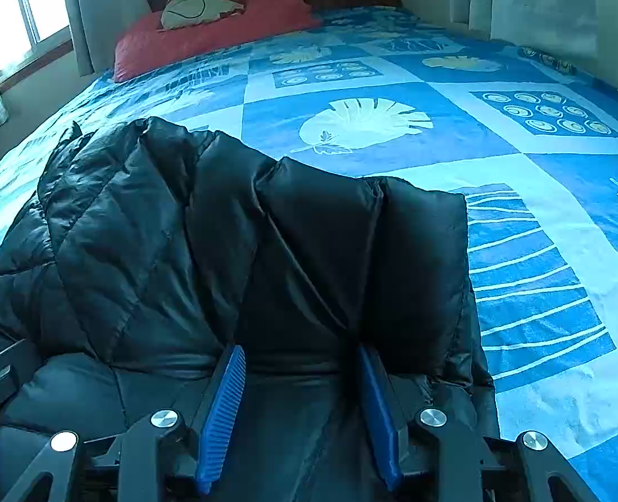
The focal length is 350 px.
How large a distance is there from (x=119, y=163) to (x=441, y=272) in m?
0.129

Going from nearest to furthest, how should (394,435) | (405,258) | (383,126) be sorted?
1. (394,435)
2. (405,258)
3. (383,126)

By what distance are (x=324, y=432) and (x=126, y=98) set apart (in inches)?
35.96

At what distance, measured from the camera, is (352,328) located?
104 mm

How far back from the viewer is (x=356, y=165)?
267 millimetres

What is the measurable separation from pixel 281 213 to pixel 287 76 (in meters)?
0.503

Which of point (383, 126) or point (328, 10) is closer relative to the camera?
point (383, 126)

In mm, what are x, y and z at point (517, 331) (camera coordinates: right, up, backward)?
(101, -37, -142)

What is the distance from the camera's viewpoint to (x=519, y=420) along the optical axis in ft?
0.364

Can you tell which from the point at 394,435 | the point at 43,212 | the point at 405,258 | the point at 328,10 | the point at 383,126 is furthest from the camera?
the point at 328,10

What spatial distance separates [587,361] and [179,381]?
0.579ft

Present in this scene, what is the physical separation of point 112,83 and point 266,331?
142.8 centimetres

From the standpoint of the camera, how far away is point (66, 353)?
10.3 centimetres

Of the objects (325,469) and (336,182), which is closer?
(325,469)

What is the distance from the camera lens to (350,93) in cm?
41.3

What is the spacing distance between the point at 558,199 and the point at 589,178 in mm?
61

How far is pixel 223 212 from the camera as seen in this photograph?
4.38 inches

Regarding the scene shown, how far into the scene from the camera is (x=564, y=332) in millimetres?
134

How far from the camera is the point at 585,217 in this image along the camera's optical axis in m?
0.187

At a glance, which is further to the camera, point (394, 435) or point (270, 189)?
point (270, 189)

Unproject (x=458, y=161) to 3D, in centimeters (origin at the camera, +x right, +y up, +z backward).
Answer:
(12.1, 7.3, -25.6)

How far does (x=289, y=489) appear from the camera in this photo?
0.075m

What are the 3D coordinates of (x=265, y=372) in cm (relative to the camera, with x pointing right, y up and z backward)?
(-1.4, -4.0, -10.8)
